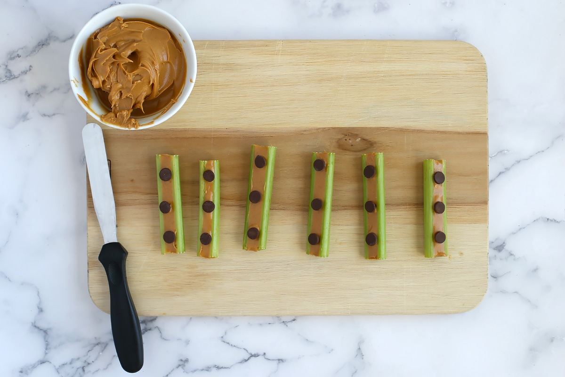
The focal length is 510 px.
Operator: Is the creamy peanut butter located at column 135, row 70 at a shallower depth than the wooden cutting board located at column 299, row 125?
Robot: Yes
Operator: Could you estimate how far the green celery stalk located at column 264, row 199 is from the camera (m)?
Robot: 0.450 m, roughly.
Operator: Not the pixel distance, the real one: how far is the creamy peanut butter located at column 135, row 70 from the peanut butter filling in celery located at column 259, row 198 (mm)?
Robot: roughly 146 mm
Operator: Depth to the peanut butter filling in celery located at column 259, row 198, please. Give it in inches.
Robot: Approximately 17.5 in.
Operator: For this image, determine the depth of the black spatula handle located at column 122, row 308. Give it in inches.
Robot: The depth is 17.4 in.
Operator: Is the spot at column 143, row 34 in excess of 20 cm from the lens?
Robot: Yes
